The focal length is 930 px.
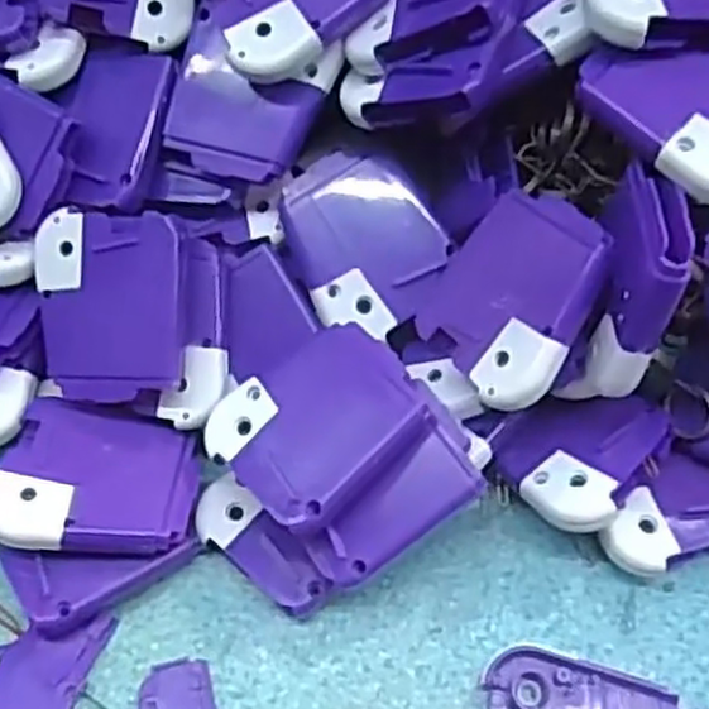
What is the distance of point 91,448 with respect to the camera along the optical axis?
300 millimetres

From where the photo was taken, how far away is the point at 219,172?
30.8 cm

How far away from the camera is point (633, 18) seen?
10.40 inches

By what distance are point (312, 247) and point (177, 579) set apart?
11.9 cm

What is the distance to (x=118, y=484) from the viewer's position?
29.6 centimetres

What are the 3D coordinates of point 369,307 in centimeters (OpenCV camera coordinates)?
(0.5, -1.6, 31.3)

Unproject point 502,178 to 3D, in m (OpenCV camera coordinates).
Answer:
(0.050, -0.059, 0.312)

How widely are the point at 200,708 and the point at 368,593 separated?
63mm

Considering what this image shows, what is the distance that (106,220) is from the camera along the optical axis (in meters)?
0.299

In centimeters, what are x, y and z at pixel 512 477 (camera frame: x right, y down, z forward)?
(5.2, 4.0, 30.9)

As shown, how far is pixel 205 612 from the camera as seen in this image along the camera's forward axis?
0.997 feet

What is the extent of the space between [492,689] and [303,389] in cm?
10.9

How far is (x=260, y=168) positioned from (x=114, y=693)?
0.173 m

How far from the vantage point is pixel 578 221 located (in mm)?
286

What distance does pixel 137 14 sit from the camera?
0.308 meters

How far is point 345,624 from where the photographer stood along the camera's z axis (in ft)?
0.996

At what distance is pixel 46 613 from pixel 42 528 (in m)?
0.026

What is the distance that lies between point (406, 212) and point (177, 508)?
0.124 meters
